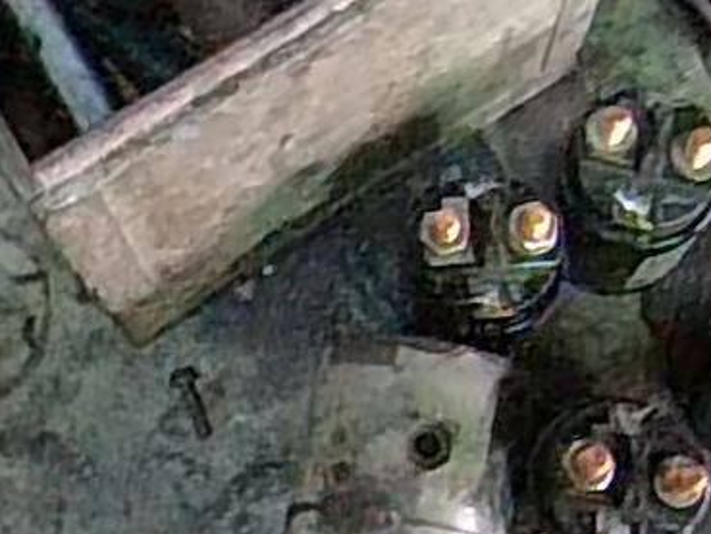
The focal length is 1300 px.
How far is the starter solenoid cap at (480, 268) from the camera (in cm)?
38.1
